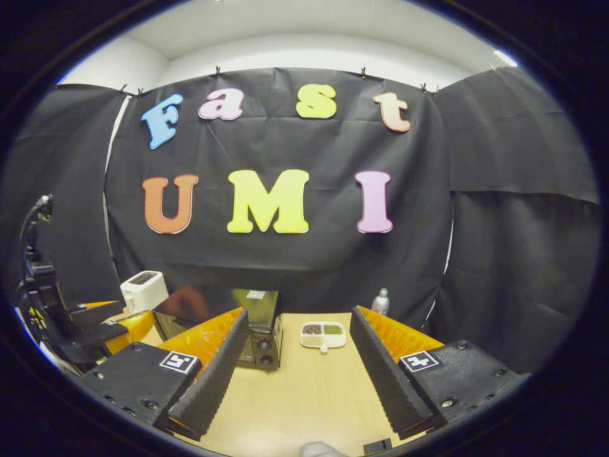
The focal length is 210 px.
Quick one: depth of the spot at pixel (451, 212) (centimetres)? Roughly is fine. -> about 82 cm
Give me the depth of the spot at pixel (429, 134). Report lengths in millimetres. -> about 797 mm
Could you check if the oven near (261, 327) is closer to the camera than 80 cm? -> yes
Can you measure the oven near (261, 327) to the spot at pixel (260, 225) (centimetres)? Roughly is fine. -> about 51 cm
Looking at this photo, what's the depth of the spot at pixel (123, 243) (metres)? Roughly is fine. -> about 0.63 m
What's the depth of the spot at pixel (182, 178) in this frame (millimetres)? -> about 732 mm
